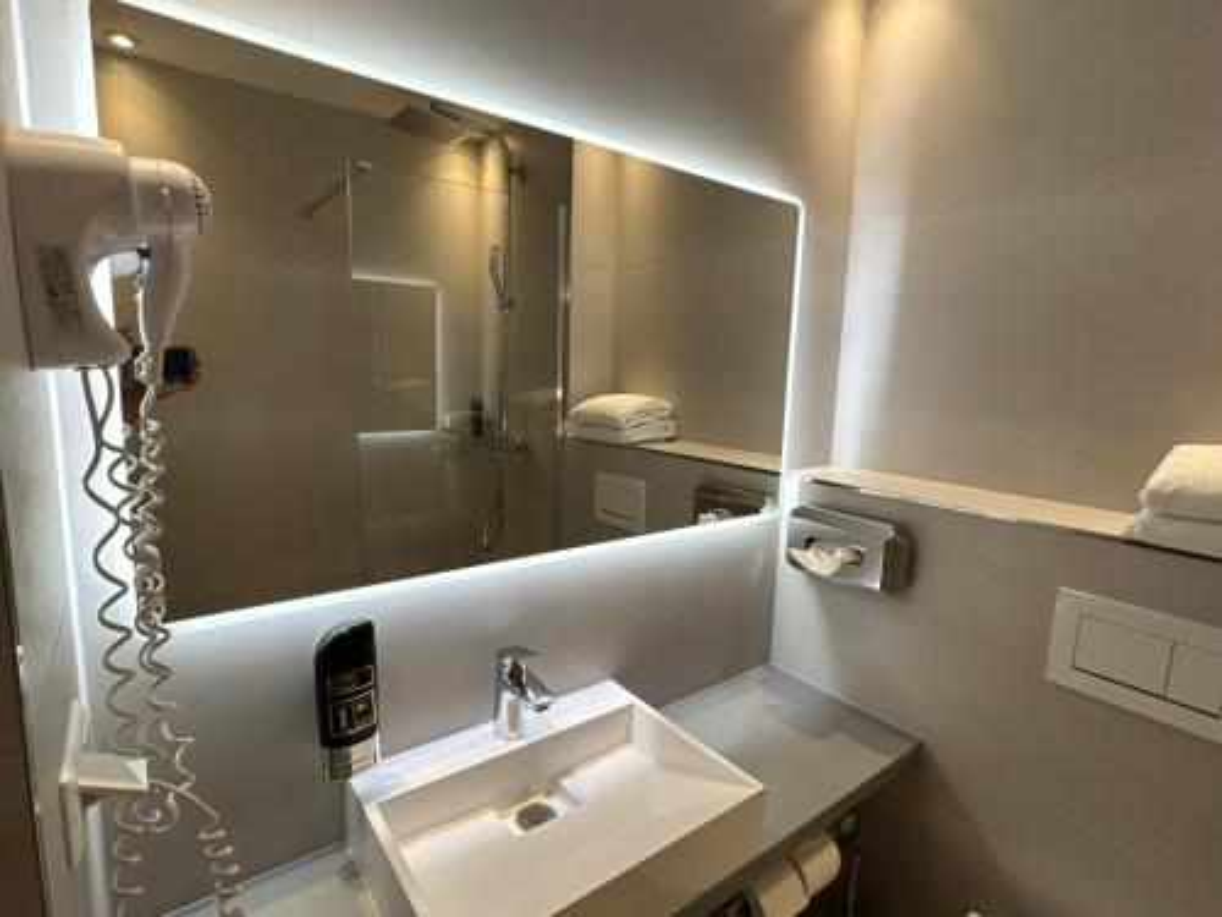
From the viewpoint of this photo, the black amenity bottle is 0.913m away.
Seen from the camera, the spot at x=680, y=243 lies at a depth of 1.320m.
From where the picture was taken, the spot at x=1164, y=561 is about 0.986m away.
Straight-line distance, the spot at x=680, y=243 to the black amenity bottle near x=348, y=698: 0.914m.
